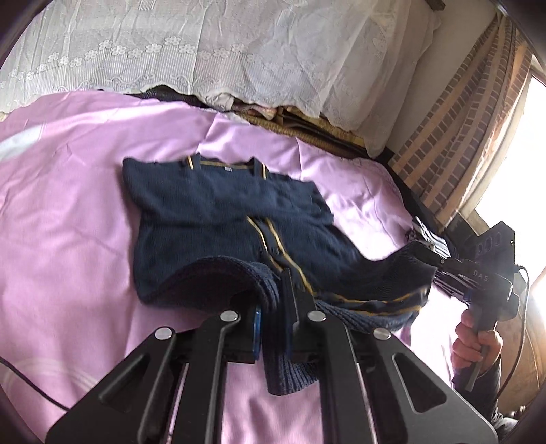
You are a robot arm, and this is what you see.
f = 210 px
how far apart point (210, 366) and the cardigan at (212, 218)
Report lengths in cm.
21.2 centimetres
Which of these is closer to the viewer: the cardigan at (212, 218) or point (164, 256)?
point (164, 256)
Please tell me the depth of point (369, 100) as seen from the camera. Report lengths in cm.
69.2 centimetres
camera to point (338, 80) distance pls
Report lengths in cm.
59.0 centimetres
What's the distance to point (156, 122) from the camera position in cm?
39.3 centimetres
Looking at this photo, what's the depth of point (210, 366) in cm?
5.0 centimetres
